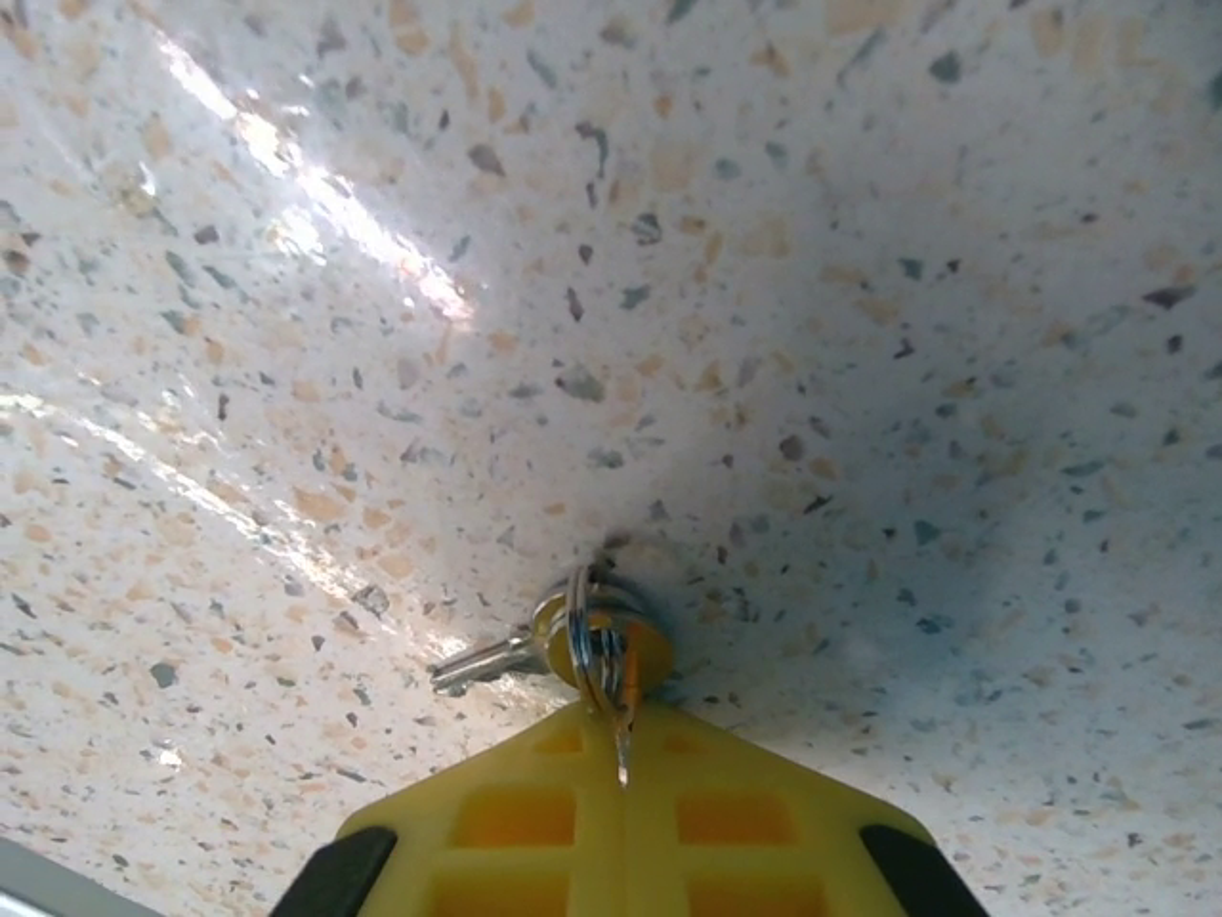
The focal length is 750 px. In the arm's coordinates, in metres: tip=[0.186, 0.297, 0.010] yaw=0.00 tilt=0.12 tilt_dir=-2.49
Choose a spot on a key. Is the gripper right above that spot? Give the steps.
Key: at (482, 665)
Where the gripper would land: (625, 734)
Offset right in the image ~ -0.018 m
Offset up in the image ~ 0.011 m
Image right, in the arm's axes = (cos(yaw), sin(yaw)) = (cos(0.00), sin(0.00)) = (1.000, 0.000)
Image up, in the arm's axes = (-sin(yaw), cos(yaw)) = (0.000, 1.000)
Move = offset right * image right + offset up * image up = -0.018 * (1.000, 0.000) + 0.011 * (0.000, 1.000) = (-0.018, 0.011) m
Goal = tip + move = (0.186, 0.297) + (-0.018, 0.011) = (0.168, 0.308) m
Length of the move = sqrt((-0.018)**2 + 0.011**2) = 0.021 m
Lined up (within 0.02 m)? 0.021 >= 0.02, so no
